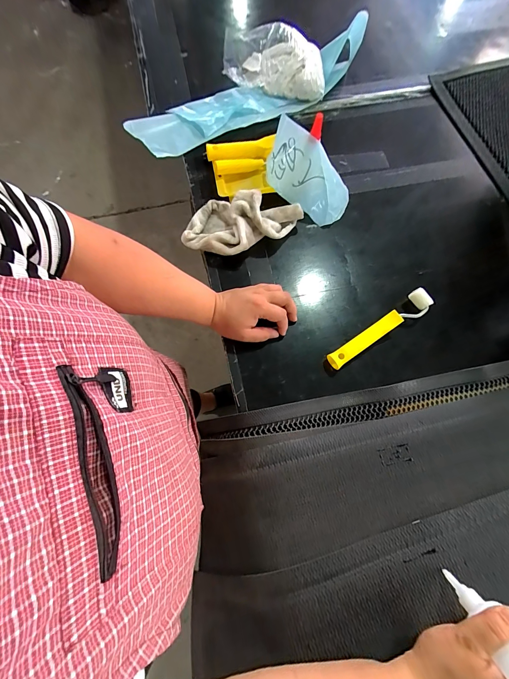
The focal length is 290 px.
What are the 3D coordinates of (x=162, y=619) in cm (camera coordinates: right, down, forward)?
(-6.9, 21.0, 21.8)

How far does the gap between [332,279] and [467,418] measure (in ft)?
0.987

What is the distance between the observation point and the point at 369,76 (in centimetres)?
67.7

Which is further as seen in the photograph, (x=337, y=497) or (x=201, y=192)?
(x=201, y=192)

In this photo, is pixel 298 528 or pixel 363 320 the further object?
pixel 363 320

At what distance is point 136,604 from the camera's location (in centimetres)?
19.1

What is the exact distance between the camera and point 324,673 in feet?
0.955

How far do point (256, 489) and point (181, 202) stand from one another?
1583 millimetres

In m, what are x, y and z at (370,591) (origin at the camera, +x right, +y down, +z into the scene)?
(0.141, 0.307, 0.354)

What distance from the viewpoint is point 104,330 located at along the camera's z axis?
0.245 meters

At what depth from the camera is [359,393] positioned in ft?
1.499

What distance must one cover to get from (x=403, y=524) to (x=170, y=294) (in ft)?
1.418

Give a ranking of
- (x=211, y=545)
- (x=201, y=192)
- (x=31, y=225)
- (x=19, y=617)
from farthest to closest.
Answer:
(x=201, y=192) → (x=211, y=545) → (x=31, y=225) → (x=19, y=617)

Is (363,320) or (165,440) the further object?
(363,320)

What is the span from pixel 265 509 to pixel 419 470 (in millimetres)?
218

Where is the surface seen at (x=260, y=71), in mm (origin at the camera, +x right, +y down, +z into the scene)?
(12, -546, 594)

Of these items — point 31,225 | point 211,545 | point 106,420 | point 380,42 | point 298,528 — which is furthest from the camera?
point 380,42

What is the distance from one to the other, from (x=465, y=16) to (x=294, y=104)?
0.602m

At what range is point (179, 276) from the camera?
0.405 m

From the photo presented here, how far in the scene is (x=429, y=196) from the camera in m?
0.579

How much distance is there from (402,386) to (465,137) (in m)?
0.570

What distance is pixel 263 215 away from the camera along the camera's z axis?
1.687 feet

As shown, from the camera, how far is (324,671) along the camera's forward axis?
0.294 m
